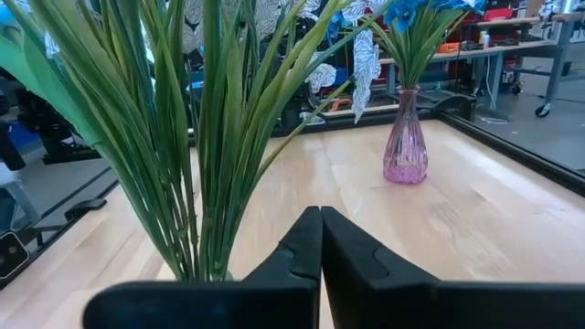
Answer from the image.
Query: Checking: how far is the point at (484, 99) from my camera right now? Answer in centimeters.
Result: It's about 386.7 centimeters away.
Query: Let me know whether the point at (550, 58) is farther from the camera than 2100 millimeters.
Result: yes
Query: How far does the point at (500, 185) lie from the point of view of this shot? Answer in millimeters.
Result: Its depth is about 429 millimeters.
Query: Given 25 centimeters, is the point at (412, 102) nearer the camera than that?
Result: no
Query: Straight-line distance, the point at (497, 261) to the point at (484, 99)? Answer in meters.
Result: 4.367 meters
